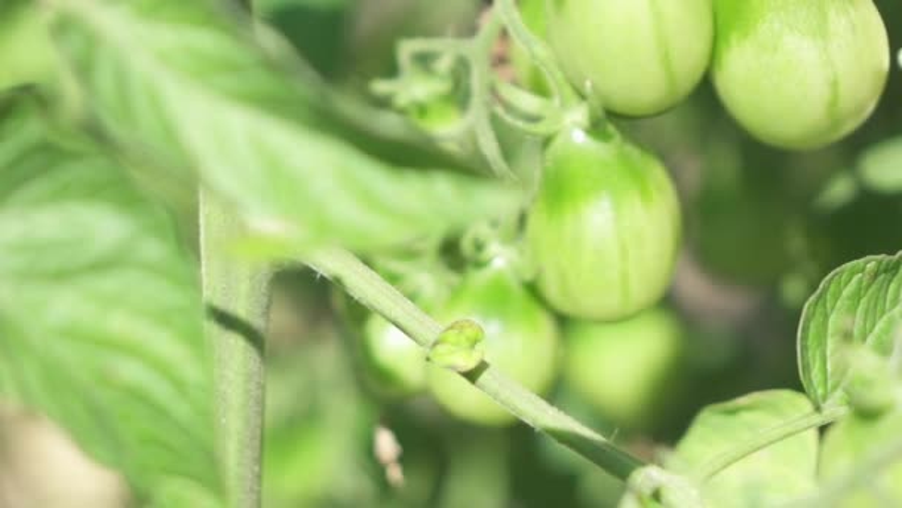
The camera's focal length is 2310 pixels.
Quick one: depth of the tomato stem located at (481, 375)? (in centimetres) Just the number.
42.9
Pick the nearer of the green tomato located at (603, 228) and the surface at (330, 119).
surface at (330, 119)
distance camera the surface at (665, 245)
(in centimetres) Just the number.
49.1
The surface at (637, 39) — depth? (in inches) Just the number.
18.3
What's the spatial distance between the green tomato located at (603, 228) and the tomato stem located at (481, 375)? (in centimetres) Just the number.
6.7
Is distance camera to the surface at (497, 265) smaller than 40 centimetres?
No
